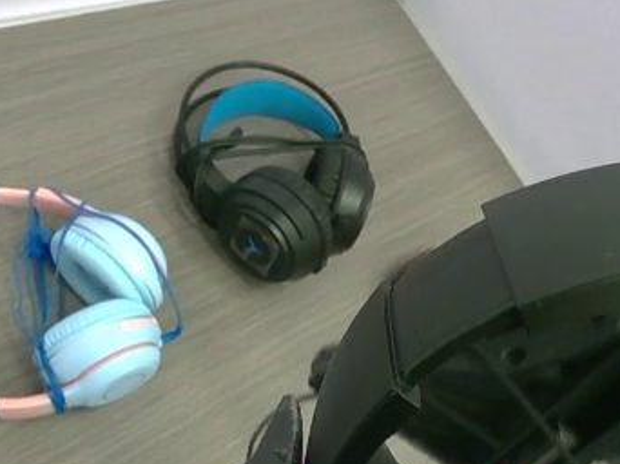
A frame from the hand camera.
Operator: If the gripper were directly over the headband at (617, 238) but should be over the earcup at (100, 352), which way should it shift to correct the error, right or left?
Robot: left
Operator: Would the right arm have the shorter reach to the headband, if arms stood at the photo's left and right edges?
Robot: yes
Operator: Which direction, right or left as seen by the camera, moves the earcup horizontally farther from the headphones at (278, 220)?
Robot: left
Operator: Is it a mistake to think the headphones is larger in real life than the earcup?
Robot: no
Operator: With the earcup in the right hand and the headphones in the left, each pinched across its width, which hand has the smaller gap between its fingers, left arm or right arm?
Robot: right arm
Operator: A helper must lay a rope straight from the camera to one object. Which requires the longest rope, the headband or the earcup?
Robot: the earcup
